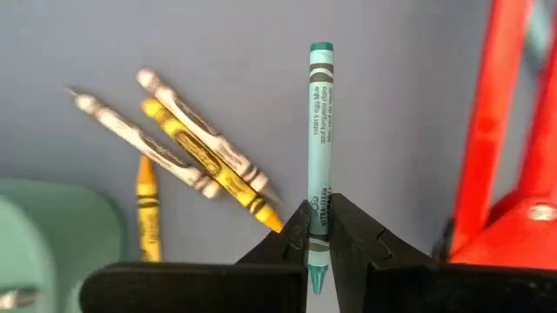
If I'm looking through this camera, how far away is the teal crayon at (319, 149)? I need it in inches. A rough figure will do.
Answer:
about 4in
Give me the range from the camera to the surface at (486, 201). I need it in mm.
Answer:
about 112mm
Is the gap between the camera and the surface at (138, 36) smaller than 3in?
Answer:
no
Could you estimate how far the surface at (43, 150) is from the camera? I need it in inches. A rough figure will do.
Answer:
about 5in
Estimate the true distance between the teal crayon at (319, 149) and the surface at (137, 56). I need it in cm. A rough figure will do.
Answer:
about 10cm
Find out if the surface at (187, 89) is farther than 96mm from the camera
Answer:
yes
